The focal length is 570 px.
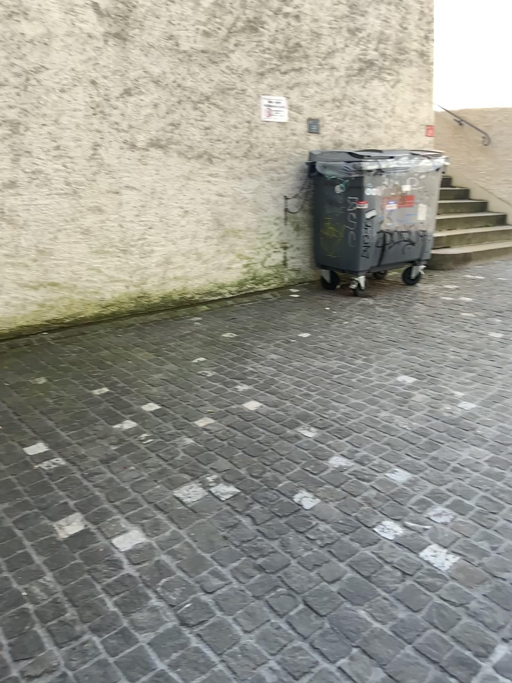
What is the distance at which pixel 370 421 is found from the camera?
2.92 m

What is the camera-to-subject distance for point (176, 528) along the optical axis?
6.94ft

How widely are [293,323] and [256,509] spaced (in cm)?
256

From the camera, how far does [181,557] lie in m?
1.96

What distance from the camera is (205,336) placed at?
4.30 metres

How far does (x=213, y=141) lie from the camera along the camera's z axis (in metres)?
4.96

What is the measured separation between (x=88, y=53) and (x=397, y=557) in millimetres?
4027

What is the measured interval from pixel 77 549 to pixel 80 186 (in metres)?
3.10

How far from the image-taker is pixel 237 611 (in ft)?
5.67

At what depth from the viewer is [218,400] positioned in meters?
3.19

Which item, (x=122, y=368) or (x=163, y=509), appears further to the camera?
(x=122, y=368)

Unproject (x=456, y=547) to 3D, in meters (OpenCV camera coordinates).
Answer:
(0.70, 0.73, 2.00)

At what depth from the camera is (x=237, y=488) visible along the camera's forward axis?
92.9 inches

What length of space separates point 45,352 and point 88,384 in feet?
2.50

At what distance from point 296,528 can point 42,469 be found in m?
1.17

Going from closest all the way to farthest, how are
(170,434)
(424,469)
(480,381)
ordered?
(424,469) → (170,434) → (480,381)

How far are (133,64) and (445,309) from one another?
3263 mm

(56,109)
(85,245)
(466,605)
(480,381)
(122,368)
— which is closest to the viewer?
(466,605)

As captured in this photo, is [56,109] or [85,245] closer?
[56,109]

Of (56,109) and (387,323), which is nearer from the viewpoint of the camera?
(56,109)

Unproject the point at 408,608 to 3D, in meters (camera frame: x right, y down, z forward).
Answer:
(0.46, 0.82, 1.74)

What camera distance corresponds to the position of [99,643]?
1.62m

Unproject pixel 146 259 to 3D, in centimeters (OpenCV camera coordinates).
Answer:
(-93, -68, 478)
